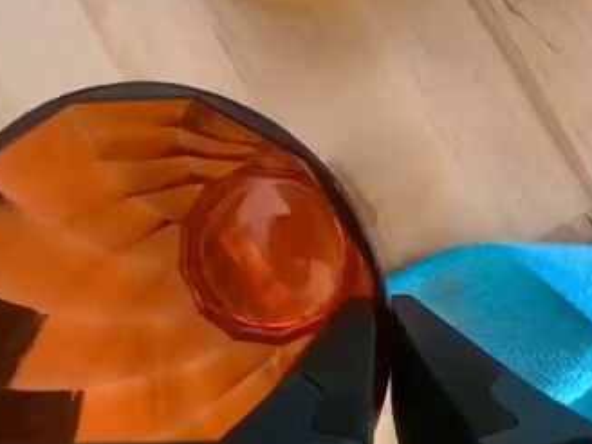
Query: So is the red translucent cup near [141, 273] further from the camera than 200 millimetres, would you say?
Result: no
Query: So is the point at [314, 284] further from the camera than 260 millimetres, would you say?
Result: no
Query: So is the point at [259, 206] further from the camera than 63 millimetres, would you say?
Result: yes
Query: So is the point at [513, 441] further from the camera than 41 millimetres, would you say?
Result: yes
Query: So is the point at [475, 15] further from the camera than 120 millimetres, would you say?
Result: yes
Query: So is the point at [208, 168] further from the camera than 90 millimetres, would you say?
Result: yes
